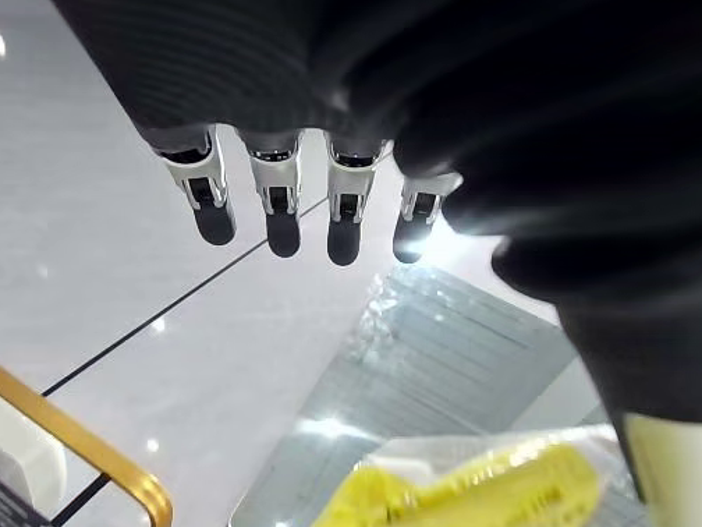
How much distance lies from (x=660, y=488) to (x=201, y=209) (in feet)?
0.47

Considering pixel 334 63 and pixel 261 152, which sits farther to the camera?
pixel 261 152

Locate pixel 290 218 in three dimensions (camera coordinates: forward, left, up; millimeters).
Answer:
(168, 24, 17)

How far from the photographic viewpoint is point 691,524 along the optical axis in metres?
0.09

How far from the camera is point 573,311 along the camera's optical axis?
0.256 ft

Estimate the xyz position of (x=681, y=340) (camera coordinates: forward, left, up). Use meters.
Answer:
(0.072, -0.055, -0.013)

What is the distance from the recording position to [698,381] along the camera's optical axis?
7.5cm

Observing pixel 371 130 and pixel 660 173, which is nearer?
pixel 660 173

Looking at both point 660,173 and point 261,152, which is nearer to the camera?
point 660,173

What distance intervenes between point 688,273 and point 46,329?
1.718 ft

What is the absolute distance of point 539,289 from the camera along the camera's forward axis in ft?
0.26

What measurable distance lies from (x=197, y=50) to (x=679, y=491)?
123 millimetres

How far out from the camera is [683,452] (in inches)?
3.21

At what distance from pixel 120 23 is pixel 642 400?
0.369 feet

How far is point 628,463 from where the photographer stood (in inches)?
3.77

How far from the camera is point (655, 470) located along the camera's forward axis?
88 mm

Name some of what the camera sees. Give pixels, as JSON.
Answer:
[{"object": "gold-railed rack", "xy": [49, 425]}, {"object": "yellow packet", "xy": [456, 523]}]

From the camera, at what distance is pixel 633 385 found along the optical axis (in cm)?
8.2
